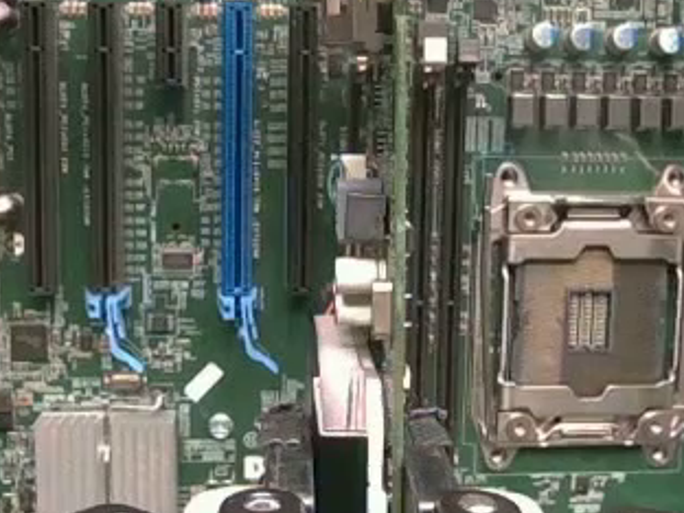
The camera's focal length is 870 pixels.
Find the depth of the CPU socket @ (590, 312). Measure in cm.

29.0

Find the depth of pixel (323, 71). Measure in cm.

26.8

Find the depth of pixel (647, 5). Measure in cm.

27.7

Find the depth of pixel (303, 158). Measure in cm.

27.1

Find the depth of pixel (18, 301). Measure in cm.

27.2

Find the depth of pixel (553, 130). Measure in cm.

28.1

